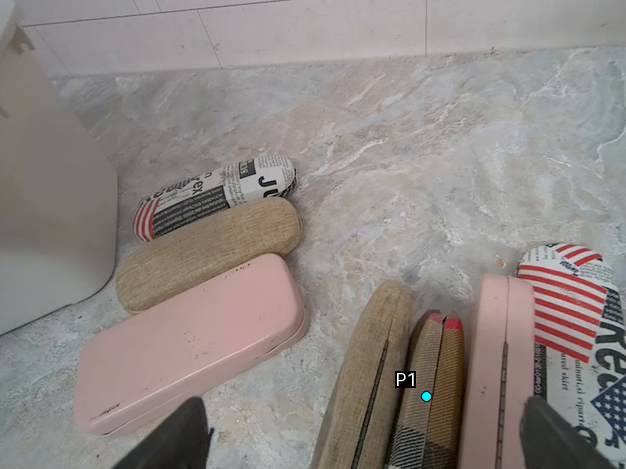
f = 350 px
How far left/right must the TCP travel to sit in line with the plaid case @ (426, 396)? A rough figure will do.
4 centimetres right.
